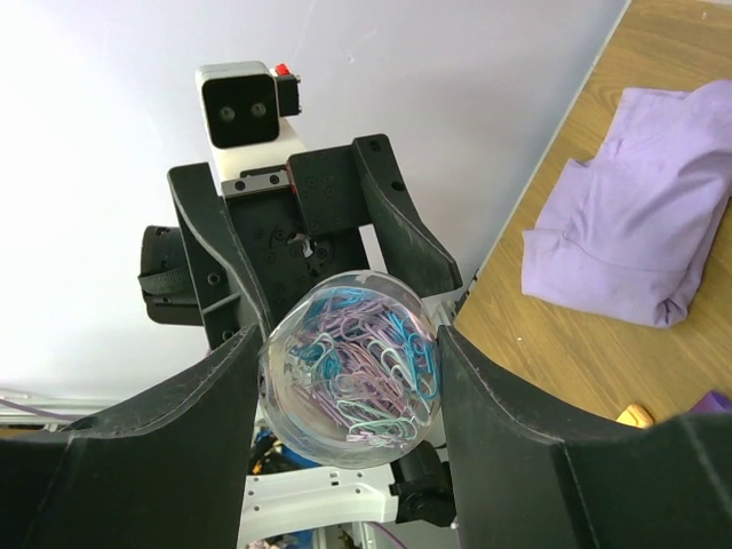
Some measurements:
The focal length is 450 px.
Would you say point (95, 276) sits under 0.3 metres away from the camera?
no
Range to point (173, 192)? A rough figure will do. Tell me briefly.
Estimated at 0.22 metres.
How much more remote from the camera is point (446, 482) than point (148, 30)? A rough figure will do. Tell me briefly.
Looks like 0.08 metres.
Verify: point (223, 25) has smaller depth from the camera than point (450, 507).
yes
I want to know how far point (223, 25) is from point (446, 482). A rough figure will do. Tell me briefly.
I get 0.54 metres.
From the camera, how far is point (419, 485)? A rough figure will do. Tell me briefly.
Roughly 0.50 metres.
